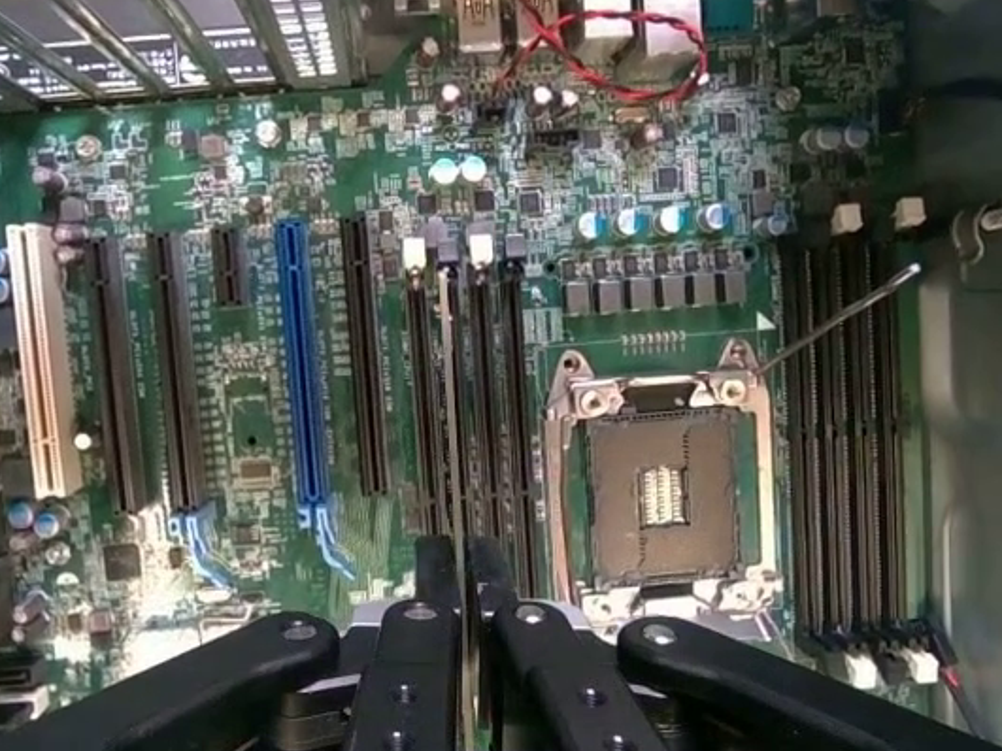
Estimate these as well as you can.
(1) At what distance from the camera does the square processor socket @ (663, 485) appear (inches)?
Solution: ~9.8 in
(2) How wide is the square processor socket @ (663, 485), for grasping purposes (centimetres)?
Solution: ~4.8 cm
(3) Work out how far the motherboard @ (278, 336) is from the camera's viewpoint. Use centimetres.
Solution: ~24.5 cm
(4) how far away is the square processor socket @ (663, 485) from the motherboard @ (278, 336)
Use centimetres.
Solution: ~13.8 cm
